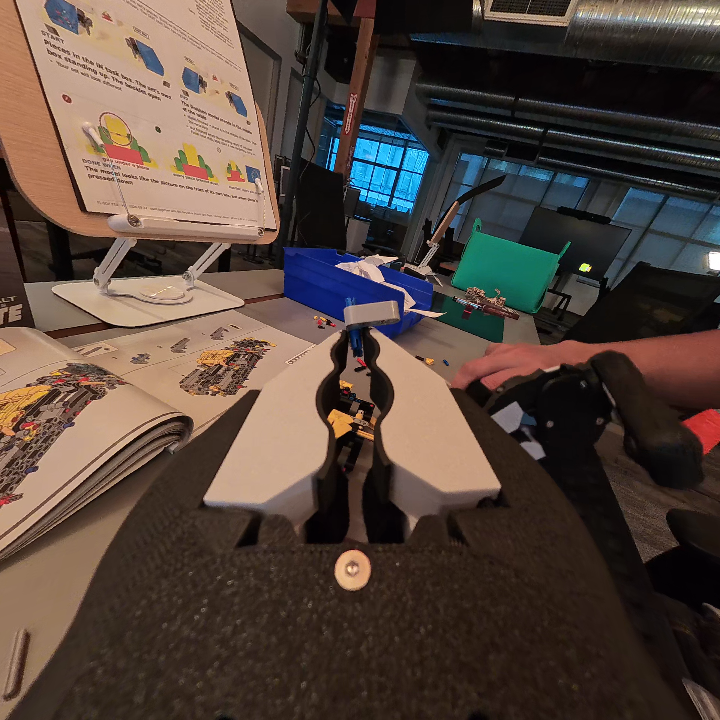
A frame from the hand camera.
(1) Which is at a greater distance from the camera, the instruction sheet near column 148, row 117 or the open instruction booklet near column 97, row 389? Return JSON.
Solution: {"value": "instruction sheet"}
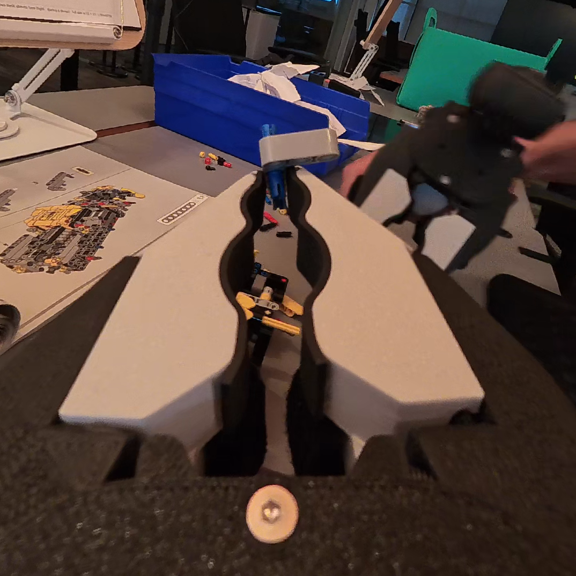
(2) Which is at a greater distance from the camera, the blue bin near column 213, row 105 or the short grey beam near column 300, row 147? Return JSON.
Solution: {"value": "blue bin"}
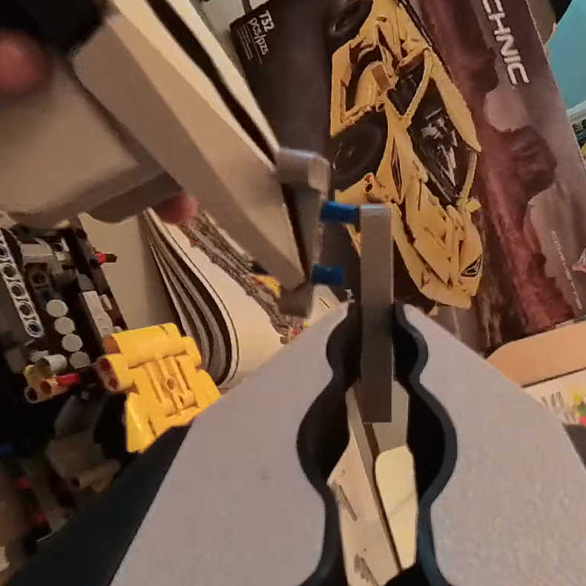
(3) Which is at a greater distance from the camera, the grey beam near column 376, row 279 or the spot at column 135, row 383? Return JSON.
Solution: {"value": "spot at column 135, row 383"}
